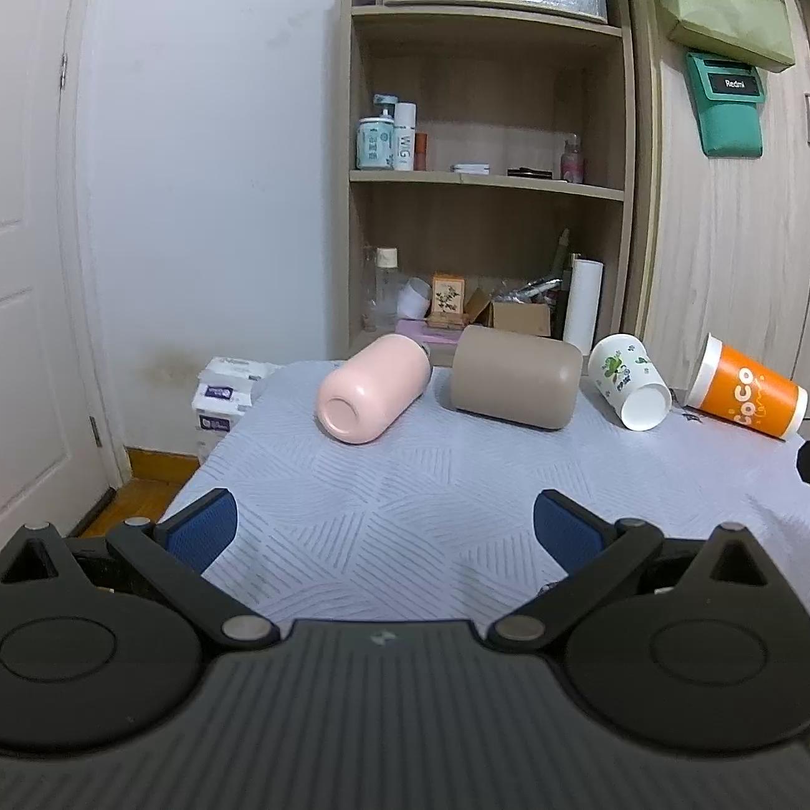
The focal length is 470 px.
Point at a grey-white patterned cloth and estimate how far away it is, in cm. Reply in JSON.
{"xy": [436, 492], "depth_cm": 30.2}
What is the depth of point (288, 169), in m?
1.029
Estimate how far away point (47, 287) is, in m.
1.016
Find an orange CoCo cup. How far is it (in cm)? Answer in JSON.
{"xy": [748, 396], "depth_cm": 35.8}
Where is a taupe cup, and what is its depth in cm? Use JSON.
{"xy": [515, 377], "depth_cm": 36.6}
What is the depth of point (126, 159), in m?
1.044
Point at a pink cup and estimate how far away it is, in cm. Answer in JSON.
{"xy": [372, 396], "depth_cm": 33.8}
